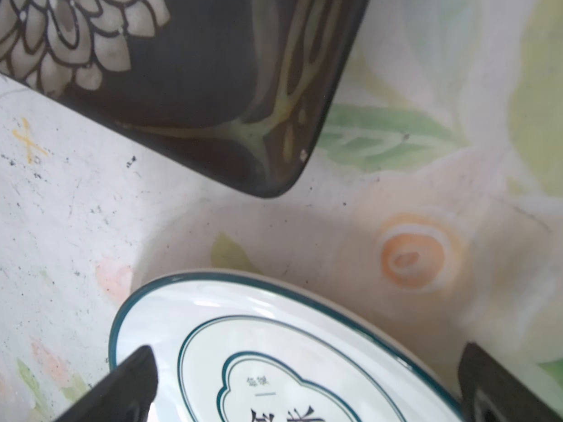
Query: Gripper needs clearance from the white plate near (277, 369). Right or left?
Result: right
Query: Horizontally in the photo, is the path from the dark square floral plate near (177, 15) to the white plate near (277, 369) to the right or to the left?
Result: right
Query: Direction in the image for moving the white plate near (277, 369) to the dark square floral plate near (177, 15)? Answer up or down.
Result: up
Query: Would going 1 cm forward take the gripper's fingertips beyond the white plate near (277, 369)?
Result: no
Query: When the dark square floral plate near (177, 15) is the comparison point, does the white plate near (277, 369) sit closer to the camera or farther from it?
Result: farther
